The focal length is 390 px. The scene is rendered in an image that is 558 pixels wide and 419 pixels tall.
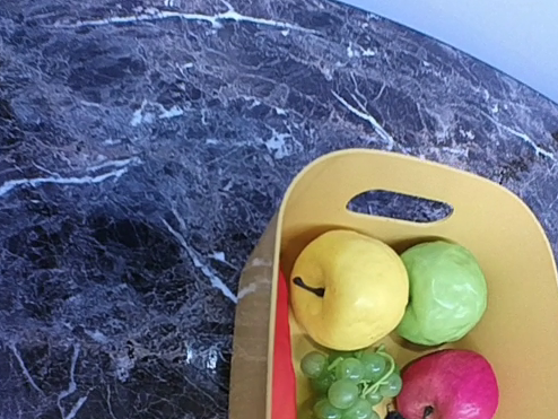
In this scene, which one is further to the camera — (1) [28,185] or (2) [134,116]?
(2) [134,116]

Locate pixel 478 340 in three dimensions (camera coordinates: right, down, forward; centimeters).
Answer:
(15.9, 10.1, 26.8)

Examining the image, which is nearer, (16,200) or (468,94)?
(16,200)

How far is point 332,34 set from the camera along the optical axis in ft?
1.359

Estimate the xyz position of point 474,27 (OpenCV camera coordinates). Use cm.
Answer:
(30.7, -28.5, 50.9)

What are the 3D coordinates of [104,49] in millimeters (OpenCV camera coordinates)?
(-153, -145, 303)

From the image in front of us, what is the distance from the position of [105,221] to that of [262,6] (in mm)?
296

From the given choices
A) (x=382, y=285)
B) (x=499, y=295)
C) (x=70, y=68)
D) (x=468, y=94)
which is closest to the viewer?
(x=382, y=285)

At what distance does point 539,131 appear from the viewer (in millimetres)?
525

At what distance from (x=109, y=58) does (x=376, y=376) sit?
32.9cm

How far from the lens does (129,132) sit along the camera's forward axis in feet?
0.918

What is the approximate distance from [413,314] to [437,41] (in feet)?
1.424

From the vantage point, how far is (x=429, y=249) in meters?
0.255

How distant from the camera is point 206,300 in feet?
0.824

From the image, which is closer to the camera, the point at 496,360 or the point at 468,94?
the point at 496,360

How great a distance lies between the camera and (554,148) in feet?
1.729

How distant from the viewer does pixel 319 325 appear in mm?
223

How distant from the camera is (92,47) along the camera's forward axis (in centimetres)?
29.9

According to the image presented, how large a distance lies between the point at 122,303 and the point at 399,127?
0.311 meters

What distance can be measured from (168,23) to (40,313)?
284mm

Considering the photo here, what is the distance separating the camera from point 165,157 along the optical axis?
0.927 ft

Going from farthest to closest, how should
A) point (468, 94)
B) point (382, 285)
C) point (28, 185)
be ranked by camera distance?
point (468, 94)
point (28, 185)
point (382, 285)
